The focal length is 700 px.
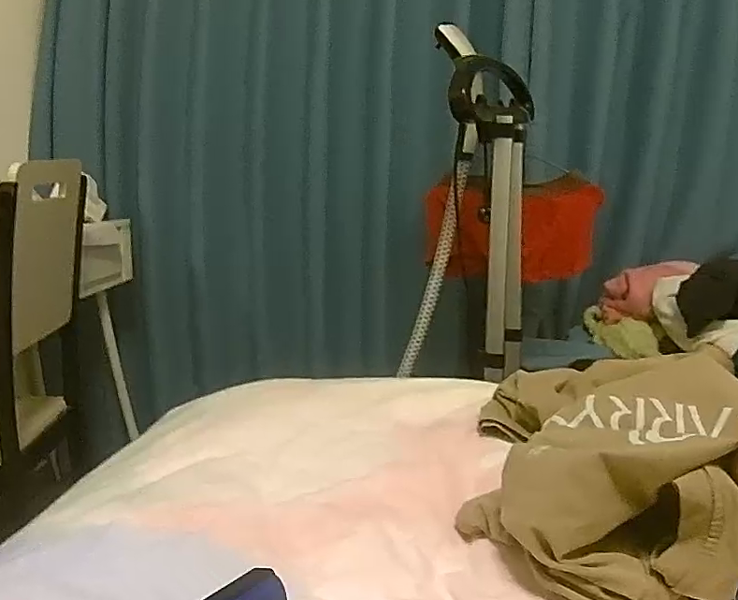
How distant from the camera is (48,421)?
143.3 centimetres

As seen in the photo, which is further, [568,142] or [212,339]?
[212,339]

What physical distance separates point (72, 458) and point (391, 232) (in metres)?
0.99

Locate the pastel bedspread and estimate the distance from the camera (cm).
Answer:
(318, 505), 53.9 cm

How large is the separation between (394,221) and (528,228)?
497 mm

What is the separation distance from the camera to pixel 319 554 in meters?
0.48

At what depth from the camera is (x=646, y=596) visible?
37.0cm

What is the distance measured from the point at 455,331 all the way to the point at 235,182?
2.371 ft

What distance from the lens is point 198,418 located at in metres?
0.71

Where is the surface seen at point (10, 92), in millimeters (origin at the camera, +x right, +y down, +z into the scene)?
(-1088, -644, 1835)

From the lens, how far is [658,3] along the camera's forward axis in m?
1.54

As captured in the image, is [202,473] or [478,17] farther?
[478,17]

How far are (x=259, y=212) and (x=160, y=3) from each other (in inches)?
27.49

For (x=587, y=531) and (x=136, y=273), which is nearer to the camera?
(x=587, y=531)

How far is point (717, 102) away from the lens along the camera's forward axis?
60.66 inches

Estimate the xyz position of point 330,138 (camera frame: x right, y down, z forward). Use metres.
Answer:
(-0.109, -0.420, 1.791)

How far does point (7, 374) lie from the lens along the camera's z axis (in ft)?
4.03

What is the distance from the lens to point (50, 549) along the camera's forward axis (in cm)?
47.5

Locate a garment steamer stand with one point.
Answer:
(496,206)
